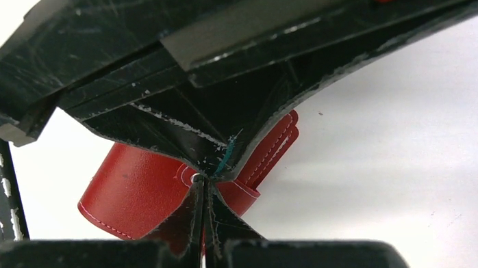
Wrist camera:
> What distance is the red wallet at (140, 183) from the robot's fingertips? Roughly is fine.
0.03 m
